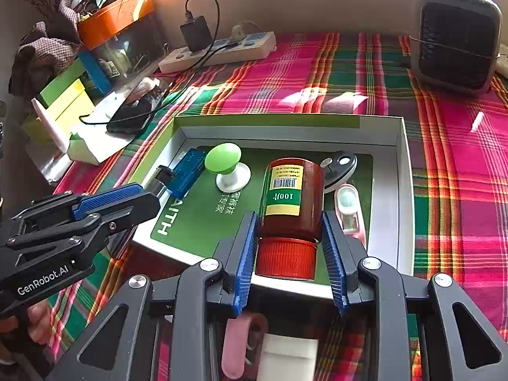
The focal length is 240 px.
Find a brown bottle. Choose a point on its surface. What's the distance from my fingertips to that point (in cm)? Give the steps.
Where the fingertips would meet: at (288, 224), depth ~ 12.9 cm
Brown bottle: at (291, 206), depth ~ 10.6 cm
Ahead = object depth - fingertip depth = 10.6 - 12.9 = -2.3 cm
Right of the fingertips ~ 0.1 cm
Down from the fingertips ~ -1.5 cm
Distance = sqrt(ahead**2 + right**2 + down**2) = sqrt((-2.3)**2 + 0.1**2 + (-1.5)**2) = 2.7 cm
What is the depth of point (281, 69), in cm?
35.7
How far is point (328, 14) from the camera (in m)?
0.415
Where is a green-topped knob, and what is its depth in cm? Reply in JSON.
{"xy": [221, 160], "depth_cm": 19.9}
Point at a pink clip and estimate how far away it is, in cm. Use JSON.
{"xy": [241, 345], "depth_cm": 10.8}
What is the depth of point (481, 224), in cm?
14.5
